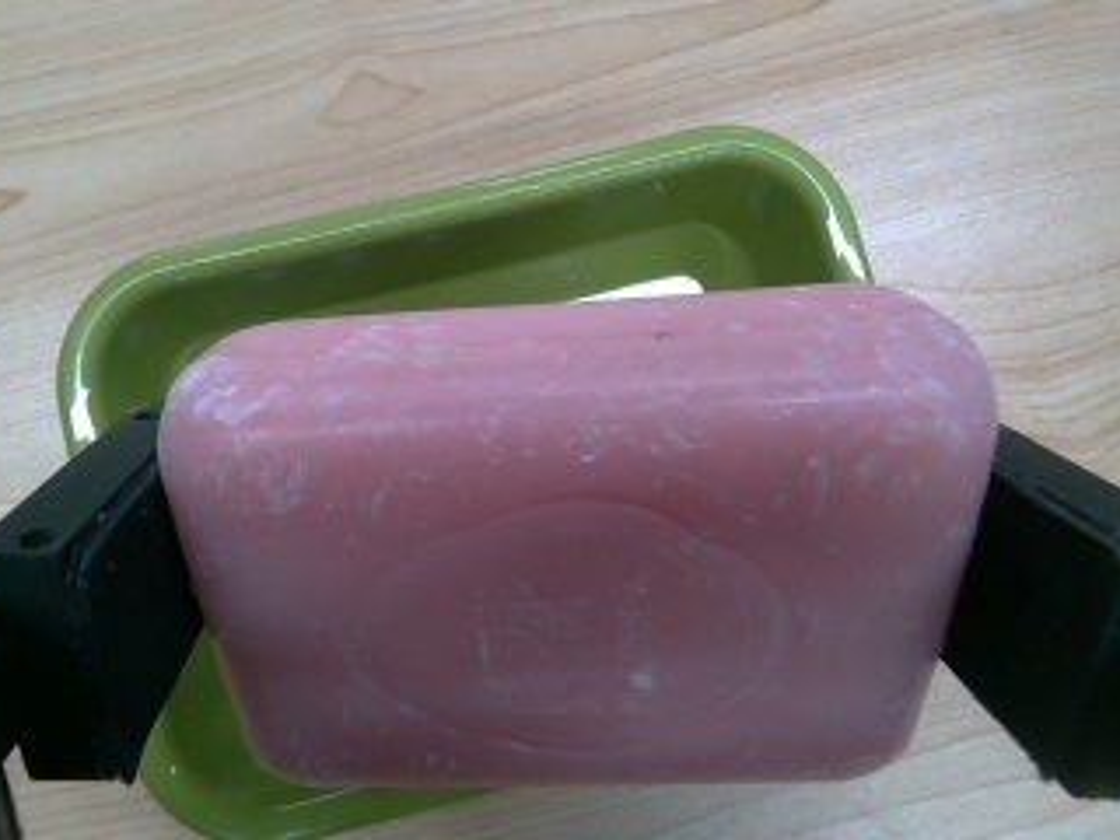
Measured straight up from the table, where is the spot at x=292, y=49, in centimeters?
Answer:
0.0
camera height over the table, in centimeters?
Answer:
15.1
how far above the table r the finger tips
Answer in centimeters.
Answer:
3.8
